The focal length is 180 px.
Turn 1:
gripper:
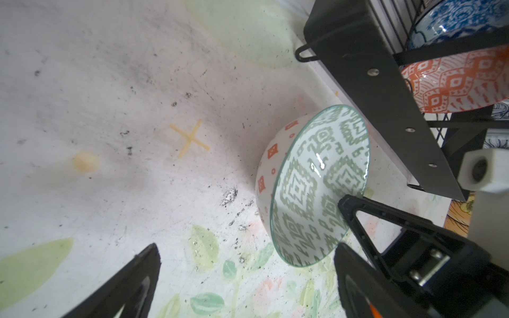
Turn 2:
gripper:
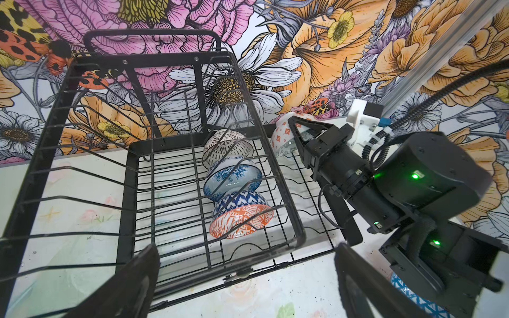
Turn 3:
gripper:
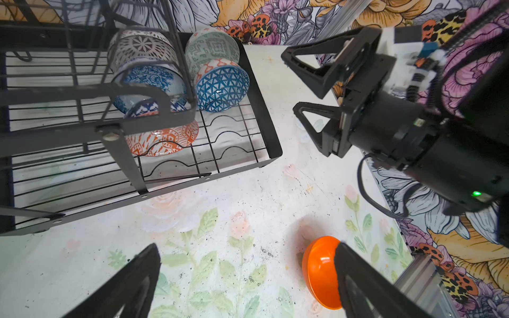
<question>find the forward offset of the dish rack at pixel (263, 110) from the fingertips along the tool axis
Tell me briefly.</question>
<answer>325 mm forward.</answer>
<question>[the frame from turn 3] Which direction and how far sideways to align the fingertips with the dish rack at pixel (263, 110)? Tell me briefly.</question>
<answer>Around 38 mm right.</answer>
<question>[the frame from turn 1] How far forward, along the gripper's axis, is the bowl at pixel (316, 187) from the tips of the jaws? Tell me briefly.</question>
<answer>90 mm along the approach axis.</answer>
